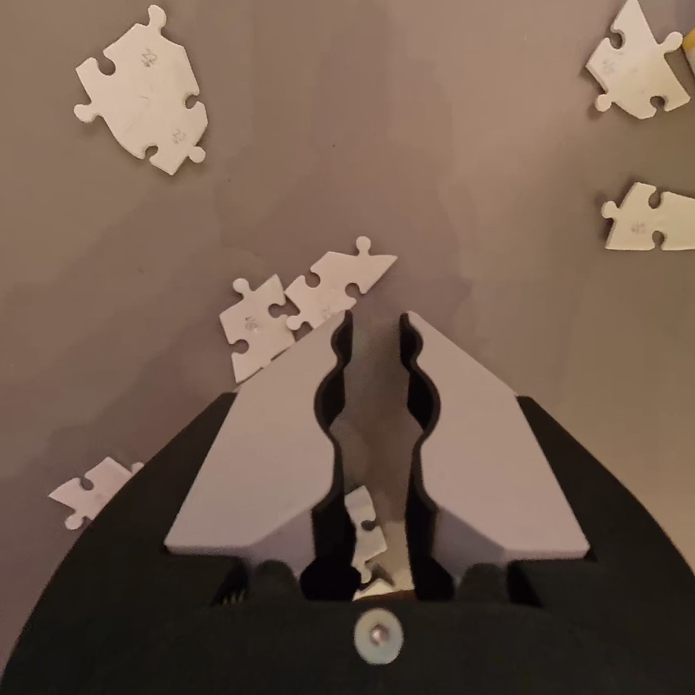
Q1. For this image, determine the depth of point (292, 584).
[1] 115 millimetres
[2] 229 millimetres
[3] 58 millimetres
A1. [3] 58 millimetres

Q2. point (511, 536) or point (41, 484) nearer to camera
[1] point (41, 484)
[2] point (511, 536)
A2. [2] point (511, 536)

Q3. Camera distance of point (96, 326)?
[1] 77 millimetres
[2] 167 millimetres
A3. [2] 167 millimetres

Q4. If you stretched a string from point (511, 536) straight to point (486, 489), how long would it be, in mm?
A4. 9 millimetres.

Q5. what is distance between point (41, 484) and point (475, 489)
[1] 379 millimetres
[2] 181 millimetres
A5. [2] 181 millimetres

Q6. Guess how far point (486, 489) is from the lens.
[1] 71 millimetres
[2] 44 millimetres
A6. [1] 71 millimetres

Q7. Is point (271, 72) nearer the camera than point (475, 489), or is it the reverse?
[1] point (475, 489)
[2] point (271, 72)
A7. [1] point (475, 489)

Q8. how far is point (292, 584) from point (96, 326) in real life
[1] 147 millimetres
[2] 254 millimetres
[3] 440 millimetres
A8. [1] 147 millimetres

